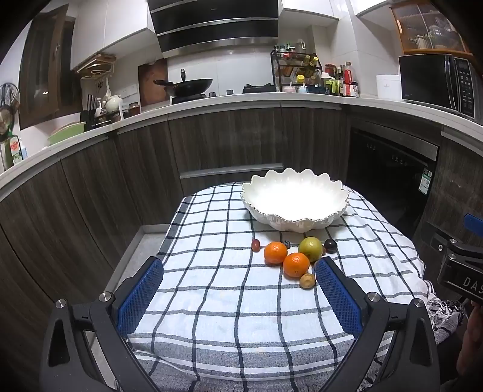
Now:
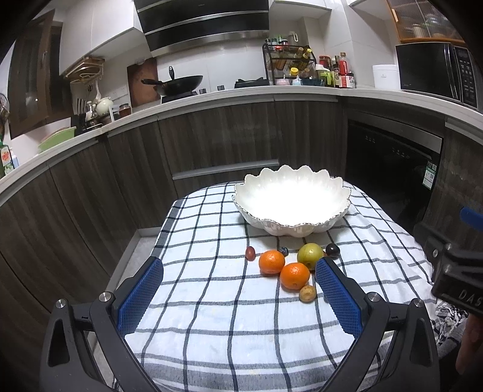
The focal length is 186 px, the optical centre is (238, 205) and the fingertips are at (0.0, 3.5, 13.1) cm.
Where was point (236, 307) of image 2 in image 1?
[242, 291]
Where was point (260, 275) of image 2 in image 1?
[264, 264]
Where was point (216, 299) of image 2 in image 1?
[224, 284]
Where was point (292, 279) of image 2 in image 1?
[294, 266]
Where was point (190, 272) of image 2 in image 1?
[199, 260]
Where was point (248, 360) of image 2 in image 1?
[253, 339]
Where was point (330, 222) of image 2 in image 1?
[329, 219]
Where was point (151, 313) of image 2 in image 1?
[162, 297]
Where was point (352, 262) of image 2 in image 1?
[348, 256]
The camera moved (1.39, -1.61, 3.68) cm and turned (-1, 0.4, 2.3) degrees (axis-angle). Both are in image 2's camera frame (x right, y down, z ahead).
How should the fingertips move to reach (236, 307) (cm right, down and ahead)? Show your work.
Same point in image 1: (242, 291)
Lens distortion: too large to triangulate
Depth by eye ≈ 25.3 cm
Right of the camera ≈ -0.4 cm
Down from the camera ≈ 15.5 cm
From the fingertips = (right, down, depth) − fingertips = (-0.4, 15.5, 25.3) − (0.0, 3.5, 13.1) = (-0.4, 12.0, 12.2) cm
If I closed now, would that point be between the fingertips? no
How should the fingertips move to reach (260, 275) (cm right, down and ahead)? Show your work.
Same point in image 1: (264, 264)
Lens distortion: small
Without the rotation = (264, 264) rotated by (1, -0.4, -2.3) degrees = (265, 259)
Disparity in y = 259 − 275 = -16 px
Pixels from centre = 259 − 205 = 54 px
Depth = (focal length × move down − pixels from centre × move ahead) ÷ disparity = (186 × (-1.61) − 54 × 3.68) ÷ (-16) = (-299.46 − 198.72) ÷ (-16) = -498.18 ÷ (-16) = 31.1 cm
Right of the camera ≈ 3.7 cm
Down from the camera ≈ 12.3 cm
From the fingertips = (right, down, depth) − fingertips = (3.7, 12.3, 31.1) − (0.0, 3.5, 13.1) = (3.7, 8.8, 18.0) cm
If I closed now, would that point be between the fingertips? no
